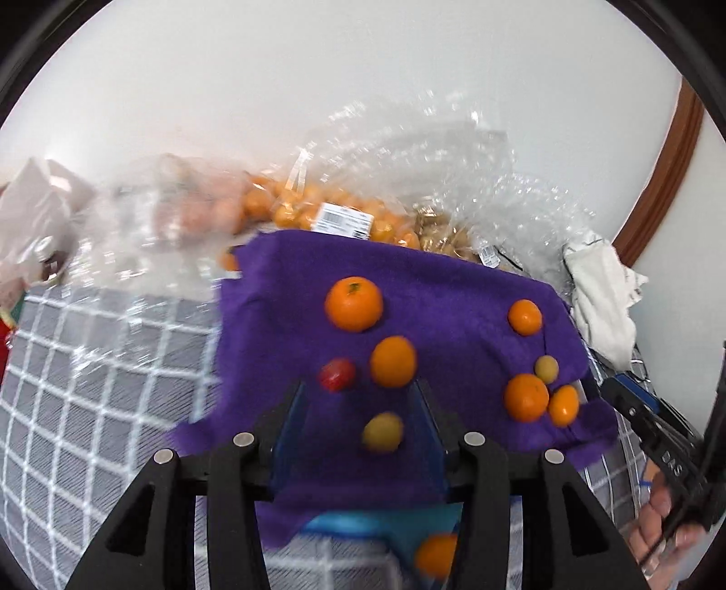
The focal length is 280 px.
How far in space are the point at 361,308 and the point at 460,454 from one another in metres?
0.14

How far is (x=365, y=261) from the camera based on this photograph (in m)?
0.25

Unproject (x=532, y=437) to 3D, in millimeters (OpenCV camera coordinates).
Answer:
(150, 106, 189)

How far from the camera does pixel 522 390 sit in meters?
0.19

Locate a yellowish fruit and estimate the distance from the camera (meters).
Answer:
(383, 432), 0.156 meters

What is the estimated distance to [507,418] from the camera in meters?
0.20

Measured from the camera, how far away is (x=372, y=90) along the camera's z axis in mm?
256

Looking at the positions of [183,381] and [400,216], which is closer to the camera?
[183,381]

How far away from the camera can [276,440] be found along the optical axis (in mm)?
75

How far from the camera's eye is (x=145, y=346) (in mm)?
167

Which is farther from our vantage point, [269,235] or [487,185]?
[487,185]

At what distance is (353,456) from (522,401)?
0.14m

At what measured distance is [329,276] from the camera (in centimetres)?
23.6

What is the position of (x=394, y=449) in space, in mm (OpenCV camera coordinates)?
(22, 84, 159)

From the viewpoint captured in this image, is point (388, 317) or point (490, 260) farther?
point (490, 260)

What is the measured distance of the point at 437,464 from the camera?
0.07 meters

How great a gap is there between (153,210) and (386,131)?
0.873 ft

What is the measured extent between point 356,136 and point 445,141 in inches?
4.51
